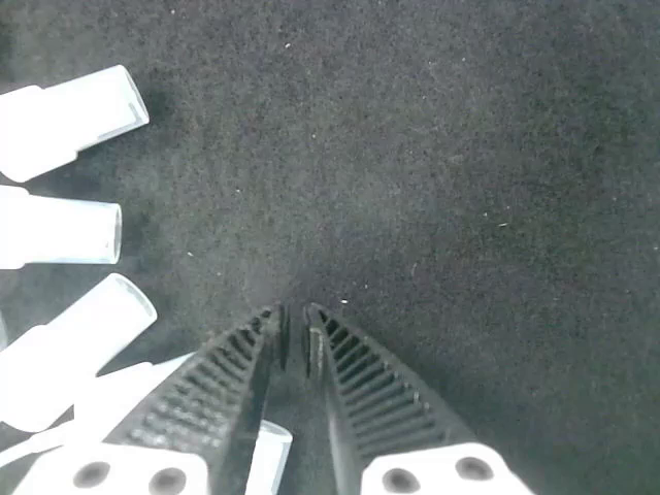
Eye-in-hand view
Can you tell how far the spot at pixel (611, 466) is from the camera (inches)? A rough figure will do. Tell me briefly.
5 inches, roughly.
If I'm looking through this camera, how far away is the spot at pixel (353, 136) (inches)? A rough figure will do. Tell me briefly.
Depth: 6 inches.
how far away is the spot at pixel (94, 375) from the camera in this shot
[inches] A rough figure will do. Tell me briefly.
Approximately 5 inches.
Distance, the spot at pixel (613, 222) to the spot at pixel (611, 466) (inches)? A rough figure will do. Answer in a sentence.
I get 3 inches.
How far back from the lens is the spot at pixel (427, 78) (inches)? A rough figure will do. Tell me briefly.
6 inches, roughly.
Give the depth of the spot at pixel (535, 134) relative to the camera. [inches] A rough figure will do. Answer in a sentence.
The camera is 6 inches from the spot at pixel (535, 134).
